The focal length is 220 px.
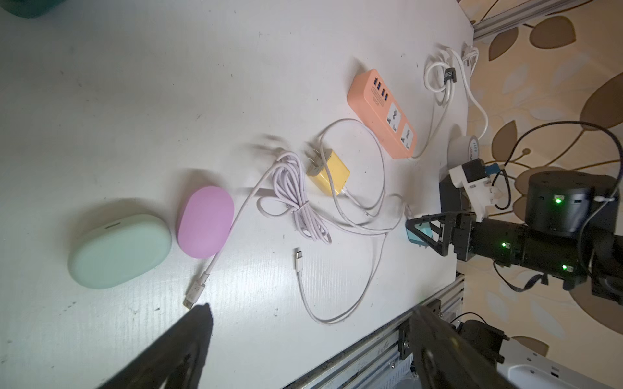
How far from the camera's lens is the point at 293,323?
279mm

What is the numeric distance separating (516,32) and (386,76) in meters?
0.579

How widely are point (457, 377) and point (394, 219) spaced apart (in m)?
0.372

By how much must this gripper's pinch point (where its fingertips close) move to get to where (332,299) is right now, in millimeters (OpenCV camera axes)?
(33, 95, 227)

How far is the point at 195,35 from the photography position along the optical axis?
0.193 metres

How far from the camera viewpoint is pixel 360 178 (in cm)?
34.8

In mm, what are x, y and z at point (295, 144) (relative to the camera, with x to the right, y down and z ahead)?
(-18, -57, 266)

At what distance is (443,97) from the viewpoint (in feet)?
1.696

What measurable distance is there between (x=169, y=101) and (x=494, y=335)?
60.9cm

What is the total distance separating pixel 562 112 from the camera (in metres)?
0.554

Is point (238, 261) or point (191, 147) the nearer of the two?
point (191, 147)

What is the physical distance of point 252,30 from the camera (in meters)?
0.225

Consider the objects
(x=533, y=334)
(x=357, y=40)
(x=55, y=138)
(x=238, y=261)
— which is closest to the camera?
(x=55, y=138)

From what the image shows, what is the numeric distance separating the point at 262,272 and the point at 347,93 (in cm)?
25.7

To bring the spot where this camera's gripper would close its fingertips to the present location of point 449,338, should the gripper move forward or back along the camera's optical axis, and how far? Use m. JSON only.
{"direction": "back", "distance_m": 0.023}

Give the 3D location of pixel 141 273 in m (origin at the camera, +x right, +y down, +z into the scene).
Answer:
(-0.124, 0.055, 0.159)

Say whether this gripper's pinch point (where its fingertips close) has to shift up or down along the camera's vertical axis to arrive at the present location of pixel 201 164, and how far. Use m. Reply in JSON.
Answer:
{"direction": "up", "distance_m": 0.076}

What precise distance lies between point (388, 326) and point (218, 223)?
0.397 m

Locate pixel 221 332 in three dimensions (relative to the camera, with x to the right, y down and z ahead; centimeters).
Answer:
(-9.1, 13.3, 22.2)

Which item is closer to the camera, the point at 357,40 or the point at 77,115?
the point at 77,115

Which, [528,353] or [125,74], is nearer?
[125,74]

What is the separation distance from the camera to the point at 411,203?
0.458m

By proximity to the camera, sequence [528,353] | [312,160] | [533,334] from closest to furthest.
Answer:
[312,160]
[528,353]
[533,334]

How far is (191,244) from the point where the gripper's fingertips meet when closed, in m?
0.129

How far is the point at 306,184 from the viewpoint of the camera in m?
0.280

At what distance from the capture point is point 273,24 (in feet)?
0.783

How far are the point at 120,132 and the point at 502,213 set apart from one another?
0.864 meters
